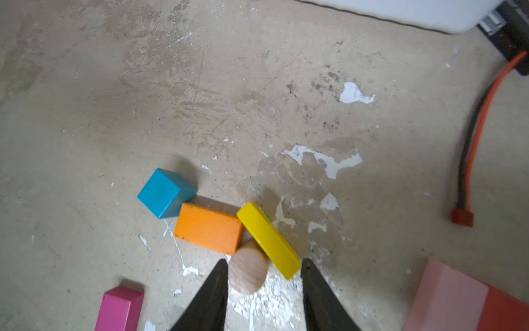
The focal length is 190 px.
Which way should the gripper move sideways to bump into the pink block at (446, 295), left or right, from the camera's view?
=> right
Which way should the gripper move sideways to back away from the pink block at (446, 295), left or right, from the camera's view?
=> left
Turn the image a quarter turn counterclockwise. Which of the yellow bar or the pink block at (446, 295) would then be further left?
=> the yellow bar
